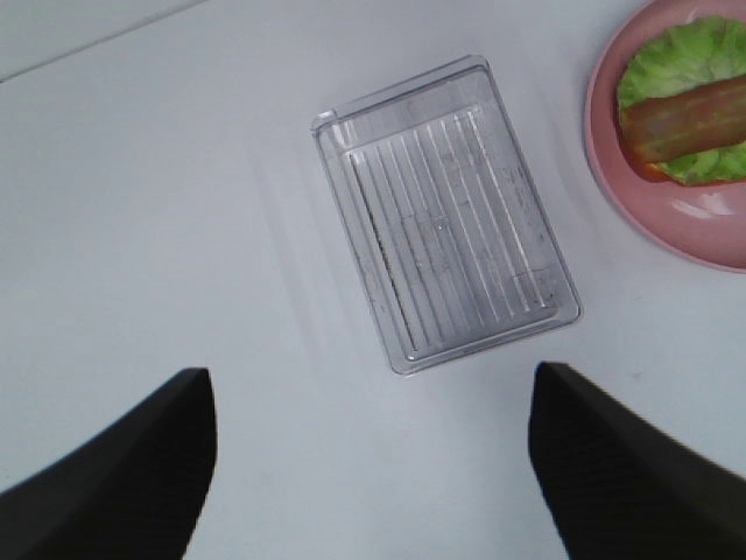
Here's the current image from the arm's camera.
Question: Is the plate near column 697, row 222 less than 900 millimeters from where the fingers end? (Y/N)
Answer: Y

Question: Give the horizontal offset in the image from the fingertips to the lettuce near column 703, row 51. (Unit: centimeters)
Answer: right by 23.2

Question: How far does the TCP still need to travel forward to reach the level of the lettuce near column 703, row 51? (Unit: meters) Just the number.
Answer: 0.316

